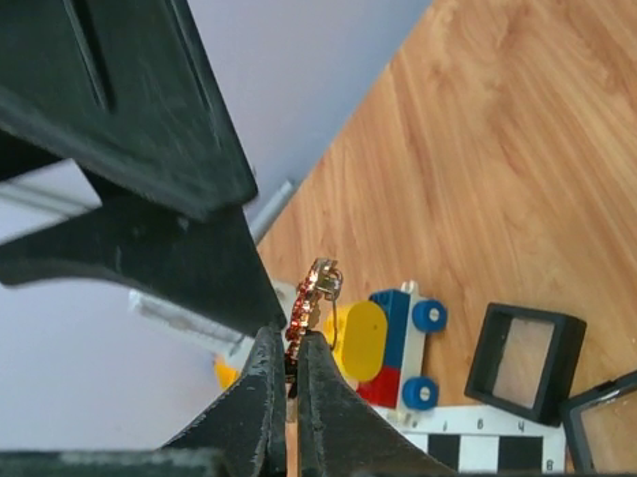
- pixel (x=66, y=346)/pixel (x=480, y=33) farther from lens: pixel (x=66, y=346)
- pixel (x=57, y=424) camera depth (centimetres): 72
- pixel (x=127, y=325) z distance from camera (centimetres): 87
